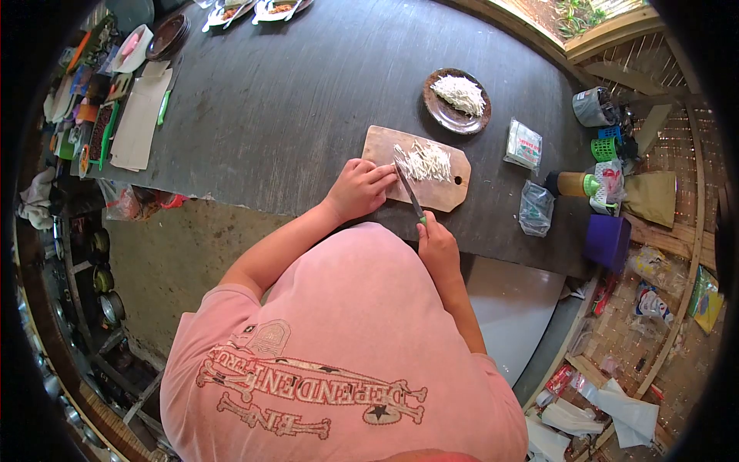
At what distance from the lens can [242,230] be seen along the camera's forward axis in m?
1.51

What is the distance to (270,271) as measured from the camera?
1.364 ft

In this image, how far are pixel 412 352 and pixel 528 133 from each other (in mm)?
642

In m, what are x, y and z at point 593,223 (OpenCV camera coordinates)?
(0.872, -0.066, 0.625)

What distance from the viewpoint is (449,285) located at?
45.6 centimetres

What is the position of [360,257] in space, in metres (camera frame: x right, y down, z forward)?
(-0.020, 0.027, 0.373)

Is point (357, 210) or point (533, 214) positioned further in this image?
point (533, 214)

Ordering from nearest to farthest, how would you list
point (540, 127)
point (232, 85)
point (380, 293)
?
1. point (380, 293)
2. point (232, 85)
3. point (540, 127)

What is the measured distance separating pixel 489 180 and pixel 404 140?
0.26m

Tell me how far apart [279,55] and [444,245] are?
0.64 metres

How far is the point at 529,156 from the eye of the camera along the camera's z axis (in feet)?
1.73

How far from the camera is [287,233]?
0.45m

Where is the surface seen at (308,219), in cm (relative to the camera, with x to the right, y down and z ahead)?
(-13.3, -4.3, 47.6)

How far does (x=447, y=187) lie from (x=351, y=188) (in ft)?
0.78

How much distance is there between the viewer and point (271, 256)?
416 millimetres

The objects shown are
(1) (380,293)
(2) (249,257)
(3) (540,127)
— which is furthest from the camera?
(3) (540,127)

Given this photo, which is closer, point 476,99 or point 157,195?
point 476,99

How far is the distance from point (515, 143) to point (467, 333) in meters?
0.51

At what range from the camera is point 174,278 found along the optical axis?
5.203ft

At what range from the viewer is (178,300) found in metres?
1.54

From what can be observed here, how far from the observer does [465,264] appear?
753mm

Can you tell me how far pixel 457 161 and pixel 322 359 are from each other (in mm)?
522

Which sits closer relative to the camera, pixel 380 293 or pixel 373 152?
pixel 380 293
